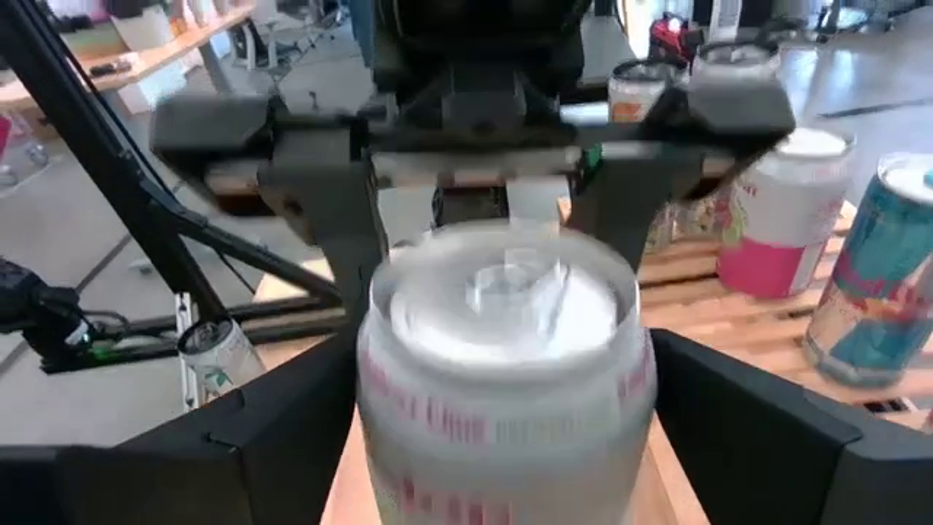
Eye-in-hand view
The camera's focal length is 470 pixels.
**A shout from the camera bounces off each object. Which of the Spindrift can seen at x=506, y=355 or the blue can seen at x=869, y=328 sends its echo back quicker?**
the Spindrift can

**In the camera's image, would moving the blue can seen at x=869, y=328 straight to the left head it toward the lid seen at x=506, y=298?**
yes

**Suppose a calibration error shifted a marker from the lid to the pink can seen at x=789, y=191. In which direction is the shift, left or right?**
right

**In a top-to-bottom list of what's in the photo, would the Spindrift can seen at x=506, y=355 be placed after the pink can seen at x=789, y=191?**
yes

**To move the blue can seen at x=869, y=328 farther from the middle of the picture, which way would it have to go, right or left?**
right

**Would turning the camera left reduce the error in centring the pink can seen at x=789, y=191?**
no

